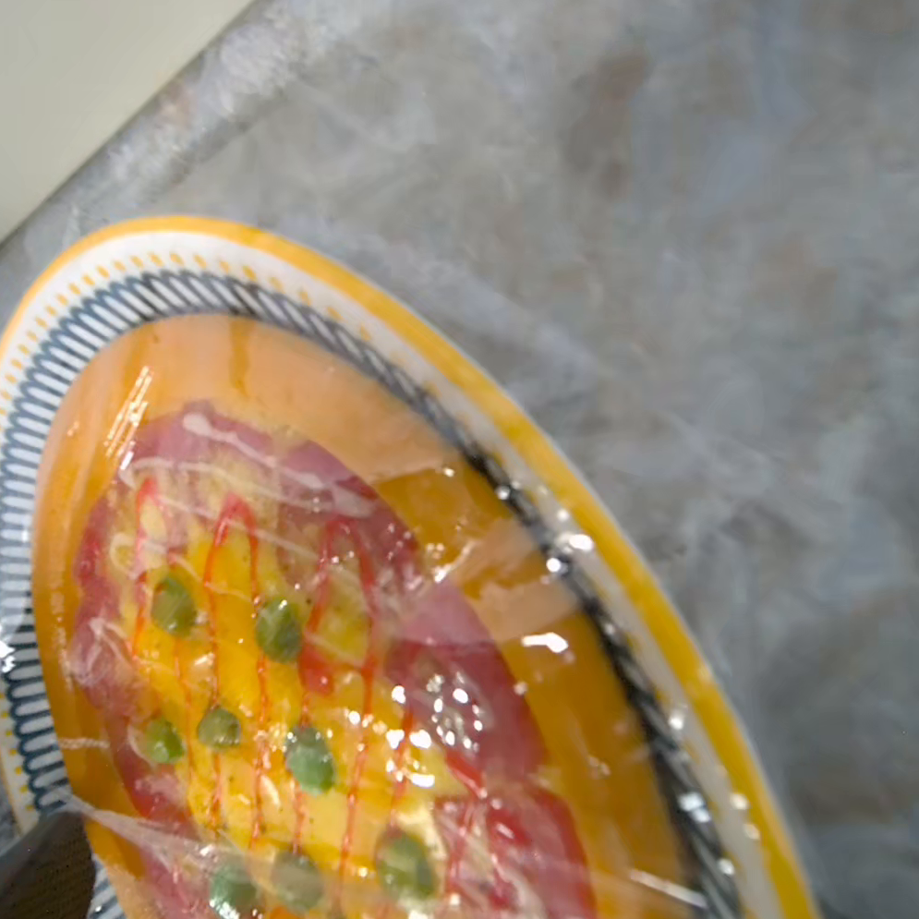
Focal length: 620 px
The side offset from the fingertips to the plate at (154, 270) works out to 2 in to the left.
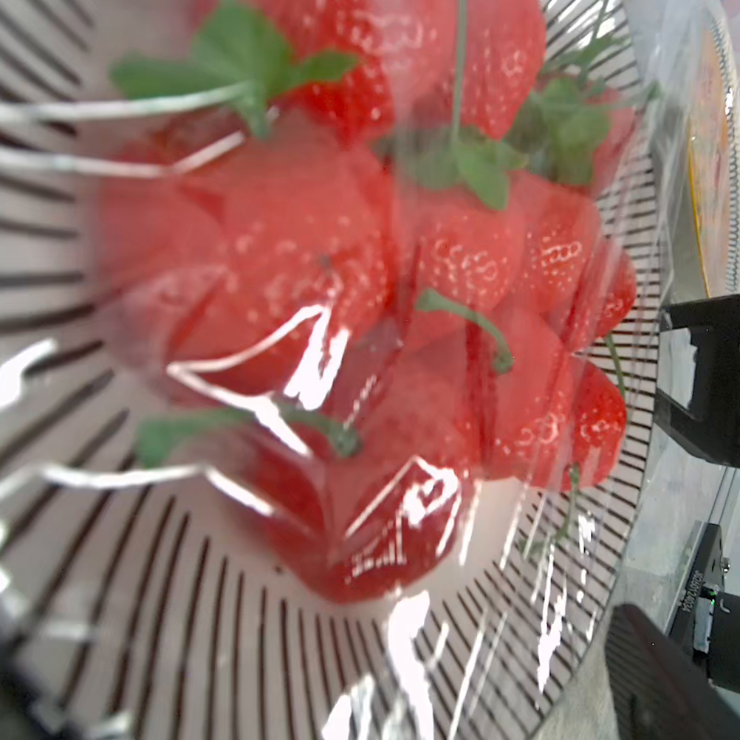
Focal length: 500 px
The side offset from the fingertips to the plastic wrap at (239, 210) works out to 1 in to the left.
